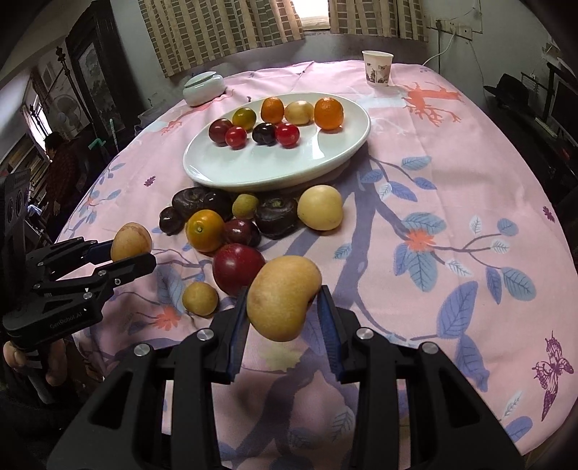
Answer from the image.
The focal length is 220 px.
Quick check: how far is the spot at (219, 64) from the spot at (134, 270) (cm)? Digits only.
141.5
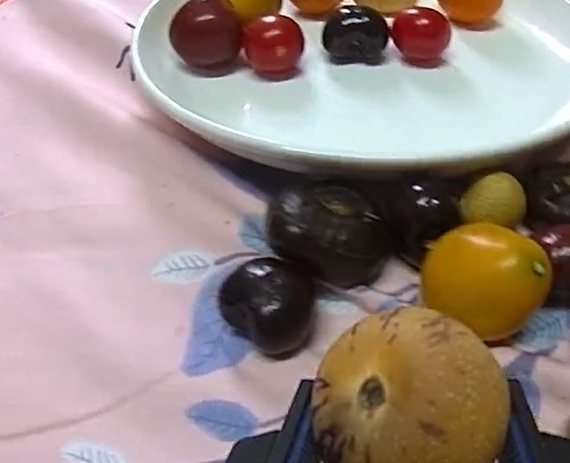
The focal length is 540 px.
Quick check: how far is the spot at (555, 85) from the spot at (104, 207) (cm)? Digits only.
23.2
